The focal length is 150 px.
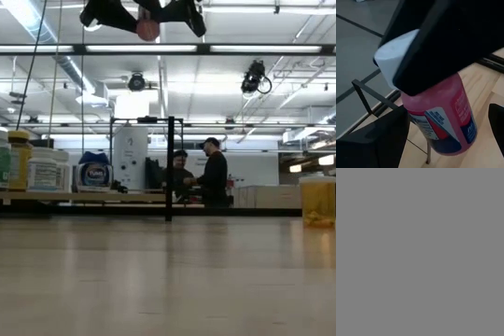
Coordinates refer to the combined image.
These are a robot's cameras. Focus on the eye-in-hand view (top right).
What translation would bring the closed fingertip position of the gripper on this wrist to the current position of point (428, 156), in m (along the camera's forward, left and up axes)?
(0.231, 0.004, -0.144)

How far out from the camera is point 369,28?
2704mm

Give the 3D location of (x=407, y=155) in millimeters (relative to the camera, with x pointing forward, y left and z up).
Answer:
(353, 28, -166)

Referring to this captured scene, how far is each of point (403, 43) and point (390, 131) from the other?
42 millimetres

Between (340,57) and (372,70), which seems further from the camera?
(340,57)

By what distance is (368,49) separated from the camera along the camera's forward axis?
227.4cm

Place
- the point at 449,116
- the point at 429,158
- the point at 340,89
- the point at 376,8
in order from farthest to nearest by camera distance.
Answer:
the point at 376,8 > the point at 340,89 > the point at 429,158 > the point at 449,116

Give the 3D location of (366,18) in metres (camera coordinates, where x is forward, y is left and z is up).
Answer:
(2.970, 0.989, 1.228)

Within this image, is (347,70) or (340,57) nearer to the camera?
(347,70)

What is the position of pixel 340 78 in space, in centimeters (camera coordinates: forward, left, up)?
(188.8, 92.3, 6.7)

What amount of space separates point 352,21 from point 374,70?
149.9 centimetres

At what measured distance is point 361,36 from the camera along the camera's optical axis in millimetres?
2510

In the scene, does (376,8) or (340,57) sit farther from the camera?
(376,8)

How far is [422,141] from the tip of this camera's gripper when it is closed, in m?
0.342

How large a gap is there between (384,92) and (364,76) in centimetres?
37.5

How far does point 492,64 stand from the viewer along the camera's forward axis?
1.955 ft

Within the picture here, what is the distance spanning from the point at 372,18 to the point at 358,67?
1.382m

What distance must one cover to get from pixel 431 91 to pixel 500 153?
406mm

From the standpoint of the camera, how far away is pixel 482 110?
0.470m

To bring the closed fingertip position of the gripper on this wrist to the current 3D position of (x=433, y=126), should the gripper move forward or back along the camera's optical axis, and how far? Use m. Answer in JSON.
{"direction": "back", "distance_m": 0.021}

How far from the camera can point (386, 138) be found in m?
0.068

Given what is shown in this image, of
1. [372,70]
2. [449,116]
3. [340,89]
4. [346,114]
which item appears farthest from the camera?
[372,70]

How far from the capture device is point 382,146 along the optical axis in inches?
2.58

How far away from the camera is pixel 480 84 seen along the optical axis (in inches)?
21.56

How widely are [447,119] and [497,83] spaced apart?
0.542m

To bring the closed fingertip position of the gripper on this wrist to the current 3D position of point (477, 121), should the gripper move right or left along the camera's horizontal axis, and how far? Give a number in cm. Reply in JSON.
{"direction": "right", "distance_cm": 15.3}

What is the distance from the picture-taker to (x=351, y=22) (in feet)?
9.416
